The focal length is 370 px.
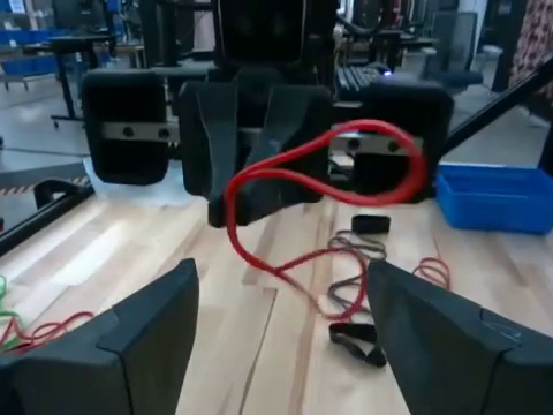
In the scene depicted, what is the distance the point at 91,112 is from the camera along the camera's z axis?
0.19 meters

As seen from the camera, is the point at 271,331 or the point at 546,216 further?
the point at 546,216

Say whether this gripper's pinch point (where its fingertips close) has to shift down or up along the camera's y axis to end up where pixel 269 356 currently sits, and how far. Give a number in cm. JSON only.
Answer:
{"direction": "down", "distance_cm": 11.1}

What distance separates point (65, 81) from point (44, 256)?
14.802 ft

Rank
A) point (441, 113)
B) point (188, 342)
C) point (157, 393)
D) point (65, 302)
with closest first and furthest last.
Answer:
point (157, 393)
point (188, 342)
point (441, 113)
point (65, 302)

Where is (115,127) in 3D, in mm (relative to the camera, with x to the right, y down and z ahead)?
(-85, -42, 191)

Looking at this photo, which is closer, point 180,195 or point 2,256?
point 2,256

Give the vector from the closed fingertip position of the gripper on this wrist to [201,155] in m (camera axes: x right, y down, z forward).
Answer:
(-0.039, -0.045, 0.067)

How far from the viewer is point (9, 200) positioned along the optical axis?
2.49 meters

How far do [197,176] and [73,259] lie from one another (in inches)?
13.90

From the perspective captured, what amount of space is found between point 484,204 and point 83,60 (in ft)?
15.94

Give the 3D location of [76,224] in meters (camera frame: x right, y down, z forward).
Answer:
(-0.297, 0.025, 0.532)

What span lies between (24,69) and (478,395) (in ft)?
19.23

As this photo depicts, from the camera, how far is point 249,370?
312 millimetres

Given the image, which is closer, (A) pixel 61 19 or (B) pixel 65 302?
(B) pixel 65 302

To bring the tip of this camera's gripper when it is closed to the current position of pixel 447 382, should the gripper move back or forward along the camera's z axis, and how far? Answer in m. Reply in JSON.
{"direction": "back", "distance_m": 0.038}

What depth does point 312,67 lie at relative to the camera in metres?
0.20

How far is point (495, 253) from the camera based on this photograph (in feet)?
1.57

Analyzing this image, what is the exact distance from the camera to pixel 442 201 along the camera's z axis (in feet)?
1.84

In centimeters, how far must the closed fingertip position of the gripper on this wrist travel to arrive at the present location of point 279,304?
28.7

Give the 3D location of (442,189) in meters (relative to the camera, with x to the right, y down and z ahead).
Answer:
(0.239, -0.026, 0.555)

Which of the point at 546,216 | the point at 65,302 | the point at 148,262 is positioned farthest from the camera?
the point at 546,216

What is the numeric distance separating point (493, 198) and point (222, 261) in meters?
0.36

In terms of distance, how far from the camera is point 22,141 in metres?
3.71

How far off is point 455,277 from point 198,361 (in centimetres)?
29.8

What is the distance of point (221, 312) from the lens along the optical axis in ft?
1.22

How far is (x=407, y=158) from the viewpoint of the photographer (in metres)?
0.20
